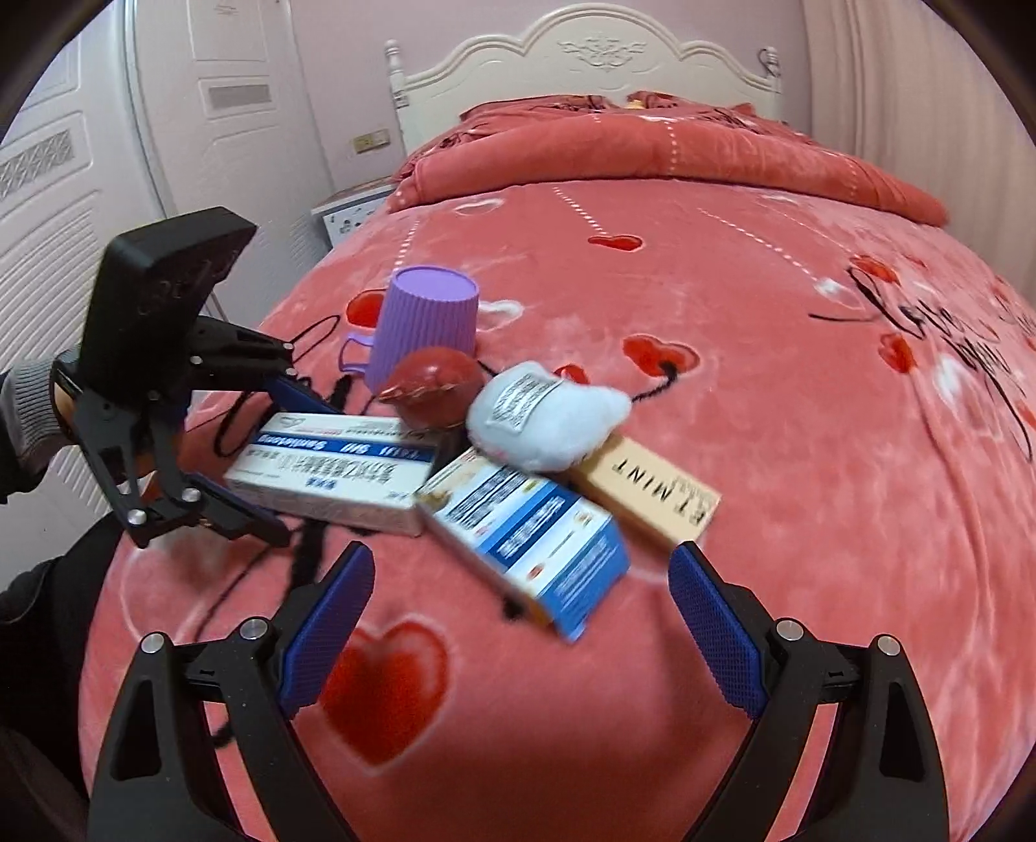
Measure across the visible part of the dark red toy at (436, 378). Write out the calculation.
Real size: about 3.7 cm
Endpoints: (410, 427), (453, 349)
Size in pixels = sqrt((453 - 410)^2 + (427 - 349)^2) = 89 px
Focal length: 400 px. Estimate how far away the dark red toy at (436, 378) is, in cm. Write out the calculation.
Distance from the camera = focal length * real size / size in pixels = 400 * 3.7 / 89 = 16.6 cm
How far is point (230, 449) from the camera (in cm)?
21.6
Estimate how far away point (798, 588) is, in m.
0.12
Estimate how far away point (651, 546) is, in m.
0.14
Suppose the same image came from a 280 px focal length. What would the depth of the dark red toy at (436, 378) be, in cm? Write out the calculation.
Distance from the camera = focal length * real size / size in pixels = 280 * 3.7 / 89 = 11.6 cm
